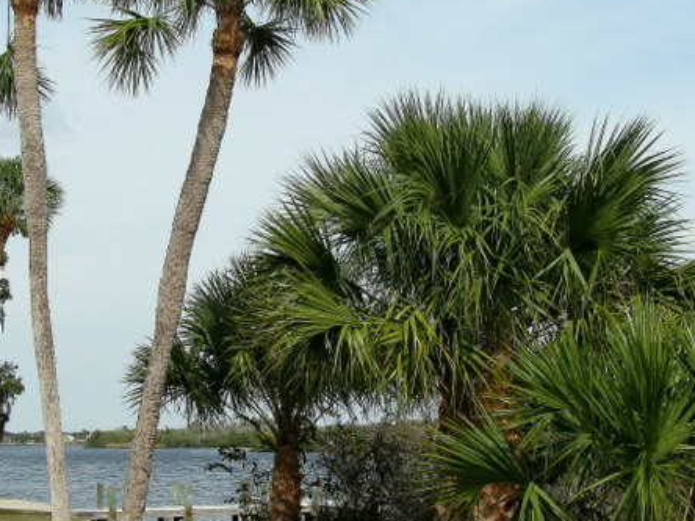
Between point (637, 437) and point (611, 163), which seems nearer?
point (637, 437)

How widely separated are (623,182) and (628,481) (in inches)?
132

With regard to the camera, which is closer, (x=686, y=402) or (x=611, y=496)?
(x=686, y=402)

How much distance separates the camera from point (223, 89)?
1273cm

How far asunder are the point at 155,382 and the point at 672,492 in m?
6.90

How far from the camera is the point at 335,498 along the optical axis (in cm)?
1310

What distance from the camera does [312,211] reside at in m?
10.9

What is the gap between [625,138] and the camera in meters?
9.92

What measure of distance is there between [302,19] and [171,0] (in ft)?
5.31

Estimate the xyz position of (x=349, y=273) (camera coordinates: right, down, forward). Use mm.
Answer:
(19, 133, 10905)

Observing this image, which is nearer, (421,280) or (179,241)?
(421,280)

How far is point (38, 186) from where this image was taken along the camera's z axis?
13.2 meters

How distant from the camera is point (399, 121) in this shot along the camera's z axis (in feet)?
35.1

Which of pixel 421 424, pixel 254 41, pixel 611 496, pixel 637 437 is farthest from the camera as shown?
pixel 254 41

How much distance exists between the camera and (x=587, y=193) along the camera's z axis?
9.57 meters

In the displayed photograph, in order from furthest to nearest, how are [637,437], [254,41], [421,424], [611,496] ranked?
[254,41], [421,424], [611,496], [637,437]

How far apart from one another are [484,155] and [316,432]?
182 inches

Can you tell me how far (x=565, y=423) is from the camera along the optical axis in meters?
7.85

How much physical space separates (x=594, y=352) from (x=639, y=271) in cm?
227

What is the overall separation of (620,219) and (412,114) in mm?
2372

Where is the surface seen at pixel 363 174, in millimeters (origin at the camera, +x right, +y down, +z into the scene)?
(161, -878, 10551)

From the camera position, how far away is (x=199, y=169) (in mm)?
12721

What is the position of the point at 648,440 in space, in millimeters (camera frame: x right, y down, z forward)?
(2016, 1214, 7114)
